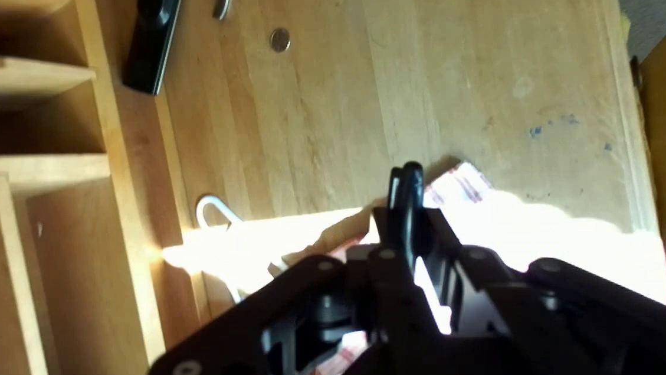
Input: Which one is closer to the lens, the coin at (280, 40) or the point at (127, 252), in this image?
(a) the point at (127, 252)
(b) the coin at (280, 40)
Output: a
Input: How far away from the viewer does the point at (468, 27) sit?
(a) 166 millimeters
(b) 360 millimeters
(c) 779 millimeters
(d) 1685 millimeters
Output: b
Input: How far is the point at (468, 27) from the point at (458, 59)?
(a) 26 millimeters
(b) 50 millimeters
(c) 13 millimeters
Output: a
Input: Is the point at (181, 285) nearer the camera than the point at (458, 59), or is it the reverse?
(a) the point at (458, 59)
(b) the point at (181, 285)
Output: a
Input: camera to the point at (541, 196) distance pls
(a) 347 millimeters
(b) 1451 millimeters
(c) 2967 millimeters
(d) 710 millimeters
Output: a
